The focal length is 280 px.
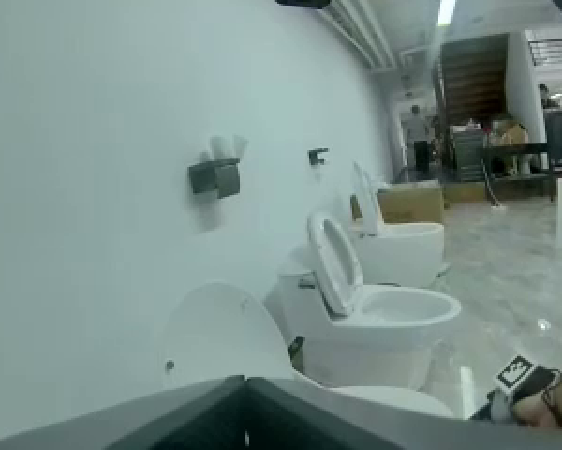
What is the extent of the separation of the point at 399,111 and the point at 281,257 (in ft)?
15.742

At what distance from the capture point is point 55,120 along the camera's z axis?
0.560 meters

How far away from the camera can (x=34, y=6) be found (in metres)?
0.480

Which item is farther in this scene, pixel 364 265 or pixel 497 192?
pixel 497 192

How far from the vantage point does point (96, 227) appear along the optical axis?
65.2 centimetres

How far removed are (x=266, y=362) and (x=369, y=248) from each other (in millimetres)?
1586

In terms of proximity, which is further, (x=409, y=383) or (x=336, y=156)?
(x=336, y=156)

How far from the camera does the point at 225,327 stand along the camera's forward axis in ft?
1.965

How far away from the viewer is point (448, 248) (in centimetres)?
260.6

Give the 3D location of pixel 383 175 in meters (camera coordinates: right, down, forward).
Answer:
(1.545, -0.751, 4.205)

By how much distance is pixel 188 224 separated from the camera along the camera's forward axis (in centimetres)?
94.6

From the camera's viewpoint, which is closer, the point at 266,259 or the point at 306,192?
the point at 266,259

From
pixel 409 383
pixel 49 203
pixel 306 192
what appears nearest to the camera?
pixel 49 203

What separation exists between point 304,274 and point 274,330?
445 mm

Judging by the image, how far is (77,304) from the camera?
58.1 cm

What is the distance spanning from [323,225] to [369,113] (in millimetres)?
3416

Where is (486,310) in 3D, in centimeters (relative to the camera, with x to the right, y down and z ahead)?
(127.3, 50.3, 153.5)

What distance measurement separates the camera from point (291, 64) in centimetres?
185.2

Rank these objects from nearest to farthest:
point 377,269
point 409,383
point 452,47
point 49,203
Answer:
1. point 49,203
2. point 409,383
3. point 377,269
4. point 452,47

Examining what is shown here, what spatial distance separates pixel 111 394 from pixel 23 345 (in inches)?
11.33

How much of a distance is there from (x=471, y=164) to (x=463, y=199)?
1.767ft

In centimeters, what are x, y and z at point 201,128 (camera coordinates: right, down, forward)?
(-30.1, -37.7, 103.5)

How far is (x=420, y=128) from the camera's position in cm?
494.1
